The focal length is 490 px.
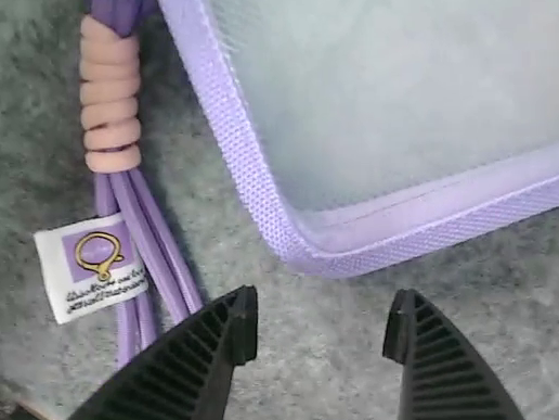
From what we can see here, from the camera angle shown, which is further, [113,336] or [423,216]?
[113,336]

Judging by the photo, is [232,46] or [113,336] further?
[113,336]

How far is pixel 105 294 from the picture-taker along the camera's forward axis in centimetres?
16.1

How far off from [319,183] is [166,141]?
4.9cm

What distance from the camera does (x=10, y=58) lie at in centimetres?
15.3

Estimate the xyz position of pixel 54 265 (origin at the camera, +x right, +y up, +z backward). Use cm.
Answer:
(-7.0, -1.7, -15.5)

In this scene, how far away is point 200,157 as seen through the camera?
0.15 m

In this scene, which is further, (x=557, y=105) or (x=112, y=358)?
(x=112, y=358)

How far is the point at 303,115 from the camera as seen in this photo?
14.4 centimetres

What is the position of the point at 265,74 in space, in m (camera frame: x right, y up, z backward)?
(-0.004, 0.039, -0.142)

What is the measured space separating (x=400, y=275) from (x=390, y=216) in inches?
0.93

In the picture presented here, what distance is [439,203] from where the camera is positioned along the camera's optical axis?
143 mm

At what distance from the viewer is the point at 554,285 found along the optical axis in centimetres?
15.2

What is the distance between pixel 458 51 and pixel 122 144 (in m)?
0.10

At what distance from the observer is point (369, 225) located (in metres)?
0.14

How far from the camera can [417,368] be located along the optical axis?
3.90 inches

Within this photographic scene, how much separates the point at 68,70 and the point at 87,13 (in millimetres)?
18

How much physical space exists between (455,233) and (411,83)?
0.148 feet

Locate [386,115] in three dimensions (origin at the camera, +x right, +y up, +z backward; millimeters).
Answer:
(31, 27, -142)

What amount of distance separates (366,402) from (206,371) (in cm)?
9.1

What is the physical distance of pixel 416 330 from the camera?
0.11m
